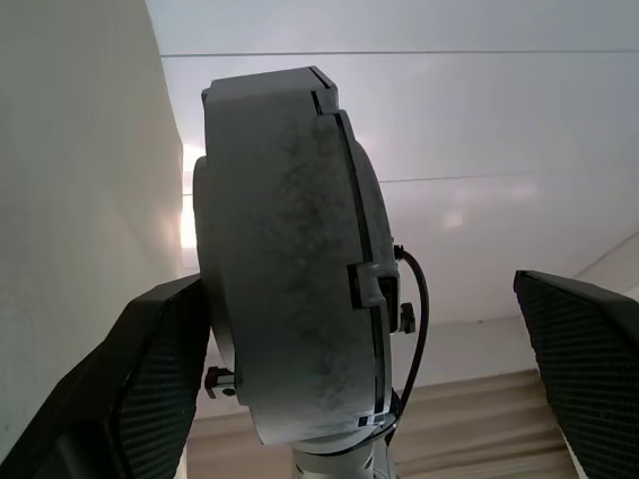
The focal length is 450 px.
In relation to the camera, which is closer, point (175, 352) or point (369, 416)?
point (175, 352)

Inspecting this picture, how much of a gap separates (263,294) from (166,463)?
0.033 metres

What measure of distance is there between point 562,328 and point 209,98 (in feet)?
0.295

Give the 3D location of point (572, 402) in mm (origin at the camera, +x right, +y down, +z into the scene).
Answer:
(48, 31, 82)

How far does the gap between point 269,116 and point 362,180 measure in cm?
2.6

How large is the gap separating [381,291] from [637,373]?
0.044 metres

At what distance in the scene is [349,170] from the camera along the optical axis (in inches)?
3.49

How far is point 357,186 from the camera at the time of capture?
8.7 cm

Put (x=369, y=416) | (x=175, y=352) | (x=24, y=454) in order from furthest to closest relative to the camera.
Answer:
(x=369, y=416)
(x=175, y=352)
(x=24, y=454)

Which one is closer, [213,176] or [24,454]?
[24,454]

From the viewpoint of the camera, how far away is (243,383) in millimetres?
87

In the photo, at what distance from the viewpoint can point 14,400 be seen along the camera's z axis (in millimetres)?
205

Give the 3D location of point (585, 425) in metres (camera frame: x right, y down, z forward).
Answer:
(0.048, 0.034, 0.079)

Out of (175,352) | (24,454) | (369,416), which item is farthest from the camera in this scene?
(369,416)

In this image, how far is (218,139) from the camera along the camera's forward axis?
93 millimetres

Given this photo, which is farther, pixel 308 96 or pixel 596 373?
pixel 308 96

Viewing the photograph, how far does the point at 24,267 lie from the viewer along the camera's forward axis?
8.91 inches

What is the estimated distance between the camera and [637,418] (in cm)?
6.5

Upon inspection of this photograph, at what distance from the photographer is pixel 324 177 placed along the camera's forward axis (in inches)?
3.47

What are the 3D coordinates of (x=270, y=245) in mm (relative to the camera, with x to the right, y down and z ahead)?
(-9, 1, 84)

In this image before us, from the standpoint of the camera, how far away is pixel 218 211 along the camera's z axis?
0.283 ft

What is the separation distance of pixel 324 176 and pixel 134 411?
0.174 feet
